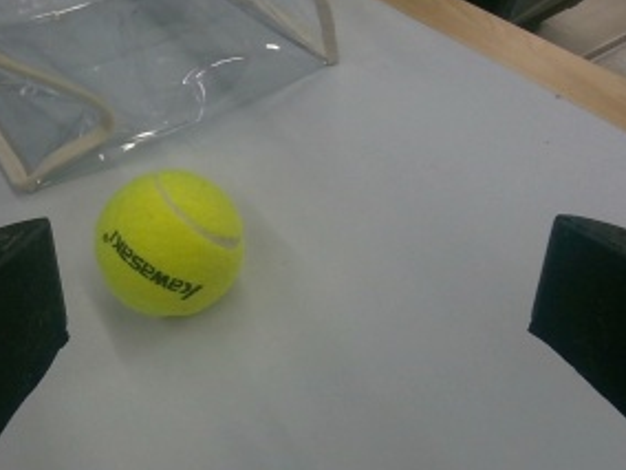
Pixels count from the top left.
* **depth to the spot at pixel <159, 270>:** 7.3 in
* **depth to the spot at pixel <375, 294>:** 9.7 in
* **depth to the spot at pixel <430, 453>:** 7.9 in
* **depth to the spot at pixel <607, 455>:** 8.2 in
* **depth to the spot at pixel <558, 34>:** 72.2 in
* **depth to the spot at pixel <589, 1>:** 78.9 in
